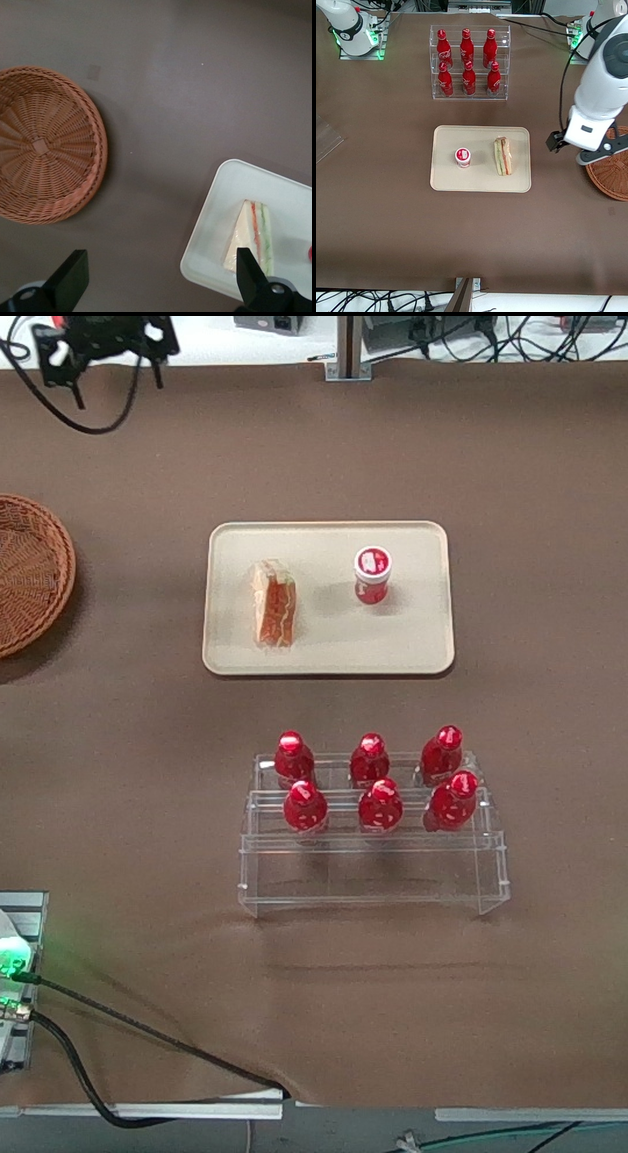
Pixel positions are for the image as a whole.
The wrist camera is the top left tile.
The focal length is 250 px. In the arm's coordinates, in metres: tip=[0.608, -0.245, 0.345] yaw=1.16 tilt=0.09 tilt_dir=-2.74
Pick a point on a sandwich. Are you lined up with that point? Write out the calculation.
Sandwich: pixel (253, 234)
Where the gripper would land: (184, 168)
Error right in the picture ≈ 0.126 m
Error up in the picture ≈ -0.113 m
Picture right, in the arm's axes = (cos(yaw), sin(yaw)) = (cos(1.16), sin(1.16)) = (0.399, 0.917)
Picture up, in the arm's axes = (-sin(yaw), cos(yaw)) = (-0.917, 0.399)
Move = error right × picture right + error up × picture up = 0.126 × (0.399, 0.917) + (-0.113) × (-0.917, 0.399) = (0.154, 0.070) m
Target = tip + move = (0.608, -0.245) + (0.154, 0.070) = (0.762, -0.175) m
Distance to move = √(0.154² + 0.070²) = 0.169 m
Lined up (within 0.02 m)? 0.169 ≥ 0.02, so no
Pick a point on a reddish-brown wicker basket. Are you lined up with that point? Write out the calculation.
Reddish-brown wicker basket: pixel (35, 143)
Where the gripper would land: (184, 168)
Error right in the picture ≈ -0.297 m
Error up in the picture ≈ 0.054 m
Picture right, in the arm's axes = (cos(yaw), sin(yaw)) = (cos(1.16), sin(1.16)) = (0.399, 0.917)
Picture up, in the arm's axes = (-sin(yaw), cos(yaw)) = (-0.917, 0.399)
Move = error right × picture right + error up × picture up = -0.297 × (0.399, 0.917) + 0.054 × (-0.917, 0.399) = (-0.168, -0.251) m
Target = tip + move = (0.608, -0.245) + (-0.168, -0.251) = (0.440, -0.496) m
Distance to move = √((-0.168)² + (-0.251)²) = 0.302 m
Lined up (within 0.02 m)? 0.302 ≥ 0.02, so no
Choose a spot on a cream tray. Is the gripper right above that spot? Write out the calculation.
Cream tray: pixel (229, 195)
Where the gripper would land: (184, 168)
Error right in the picture ≈ 0.089 m
Error up in the picture ≈ -0.054 m
Picture right, in the arm's axes = (cos(yaw), sin(yaw)) = (cos(1.16), sin(1.16)) = (0.399, 0.917)
Picture up, in the arm's axes = (-sin(yaw), cos(yaw)) = (-0.917, 0.399)
Move = error right × picture right + error up × picture up = 0.089 × (0.399, 0.917) + (-0.054) × (-0.917, 0.399) = (0.085, 0.060) m
Target = tip + move = (0.608, -0.245) + (0.085, 0.060) = (0.693, -0.185) m
Distance to move = √(0.085² + 0.060²) = 0.104 m
Lined up (within 0.02 m)? 0.104 ≥ 0.02, so no
